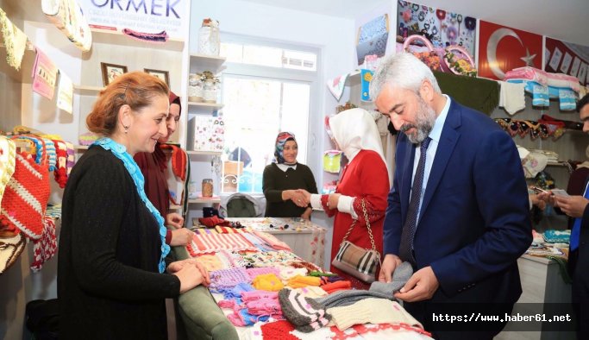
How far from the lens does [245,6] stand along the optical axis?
192 inches

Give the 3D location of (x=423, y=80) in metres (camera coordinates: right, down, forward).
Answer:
(0.51, -0.35, 1.59)

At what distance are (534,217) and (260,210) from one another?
10.8 feet

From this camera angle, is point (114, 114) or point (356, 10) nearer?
point (114, 114)

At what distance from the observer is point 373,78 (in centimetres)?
169

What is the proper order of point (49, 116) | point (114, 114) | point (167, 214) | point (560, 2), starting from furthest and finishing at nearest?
point (560, 2), point (49, 116), point (167, 214), point (114, 114)

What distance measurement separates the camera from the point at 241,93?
514cm

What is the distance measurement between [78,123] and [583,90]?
19.2ft

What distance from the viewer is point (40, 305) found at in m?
2.73

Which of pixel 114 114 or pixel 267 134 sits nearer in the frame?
pixel 114 114

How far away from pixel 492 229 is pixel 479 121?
410mm

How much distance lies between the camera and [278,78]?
5.26 meters

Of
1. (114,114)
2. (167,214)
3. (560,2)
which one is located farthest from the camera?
(560,2)

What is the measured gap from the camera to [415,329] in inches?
50.2

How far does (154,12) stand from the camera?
12.3ft

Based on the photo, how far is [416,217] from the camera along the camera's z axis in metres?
1.66

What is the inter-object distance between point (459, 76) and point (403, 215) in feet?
10.3

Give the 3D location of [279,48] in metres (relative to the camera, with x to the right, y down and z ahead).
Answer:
(-0.19, -1.57, 5.23)

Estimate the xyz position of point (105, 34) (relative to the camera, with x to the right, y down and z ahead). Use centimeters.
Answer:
(-166, -119, 355)

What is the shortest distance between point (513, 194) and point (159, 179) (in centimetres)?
181

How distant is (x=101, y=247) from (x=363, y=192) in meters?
1.99

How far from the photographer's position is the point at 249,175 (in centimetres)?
524
